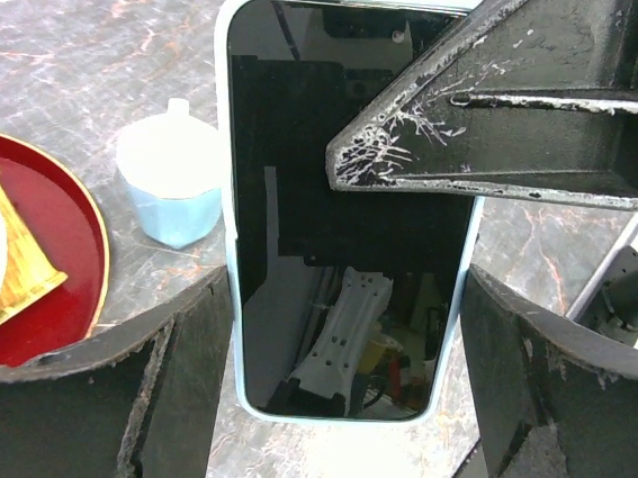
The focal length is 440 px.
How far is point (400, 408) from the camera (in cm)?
16.0
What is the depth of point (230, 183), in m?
0.12
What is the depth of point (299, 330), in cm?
14.5
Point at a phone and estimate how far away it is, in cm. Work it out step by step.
Position in the image: (341, 276)
Opposite edges: (222, 202), (475, 199)
Apparent size = √((475 − 222)² + (202 − 199)²) = 253 px
Physical size ≈ 7.1 cm
Depth = focal length × physical size / apparent size = 440 × 7.1 / 253 = 12.3 cm
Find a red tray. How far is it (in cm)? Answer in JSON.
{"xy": [59, 210], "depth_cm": 40.1}
